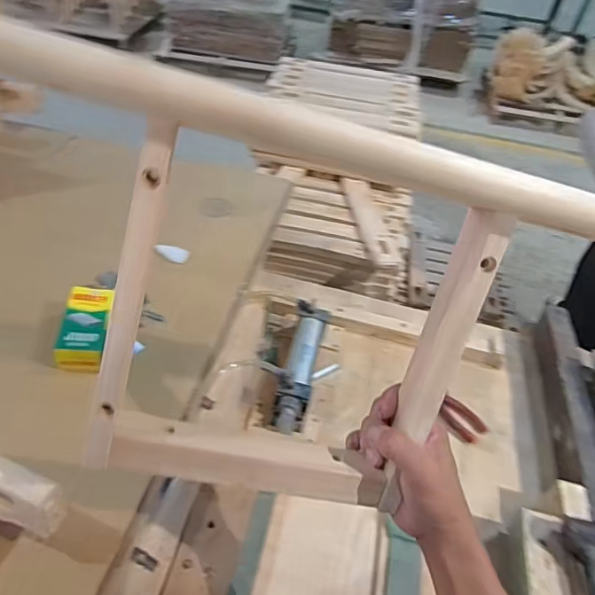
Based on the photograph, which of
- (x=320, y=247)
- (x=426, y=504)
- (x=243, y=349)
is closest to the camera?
(x=426, y=504)

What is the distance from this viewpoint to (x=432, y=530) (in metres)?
0.47

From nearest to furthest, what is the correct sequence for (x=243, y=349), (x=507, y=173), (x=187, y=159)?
1. (x=507, y=173)
2. (x=243, y=349)
3. (x=187, y=159)

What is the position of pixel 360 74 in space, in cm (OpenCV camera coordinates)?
(21.4, -76.9, 178.3)

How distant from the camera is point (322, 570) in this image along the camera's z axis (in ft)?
2.44

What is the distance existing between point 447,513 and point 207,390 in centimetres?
47.1

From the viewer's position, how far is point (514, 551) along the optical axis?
787 mm

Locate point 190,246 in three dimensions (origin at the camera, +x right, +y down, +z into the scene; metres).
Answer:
(-0.209, -0.099, 0.998)

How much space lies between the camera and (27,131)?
4.056 feet

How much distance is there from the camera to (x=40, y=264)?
98.9cm

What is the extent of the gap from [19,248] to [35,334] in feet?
0.82

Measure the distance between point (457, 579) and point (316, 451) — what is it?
0.16 meters

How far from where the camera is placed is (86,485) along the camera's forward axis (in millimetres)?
699

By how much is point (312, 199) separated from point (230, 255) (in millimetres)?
628

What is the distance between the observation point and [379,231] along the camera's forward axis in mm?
1447

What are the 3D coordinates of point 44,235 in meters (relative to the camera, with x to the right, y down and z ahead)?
(-0.507, -0.125, 1.016)

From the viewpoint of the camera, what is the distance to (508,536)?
809 mm

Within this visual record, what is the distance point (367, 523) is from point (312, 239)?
86.1 cm

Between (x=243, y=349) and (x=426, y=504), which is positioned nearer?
(x=426, y=504)

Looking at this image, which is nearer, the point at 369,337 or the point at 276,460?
the point at 276,460

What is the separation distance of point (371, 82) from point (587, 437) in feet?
4.30

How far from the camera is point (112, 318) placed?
1.279 feet

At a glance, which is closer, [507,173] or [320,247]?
[507,173]
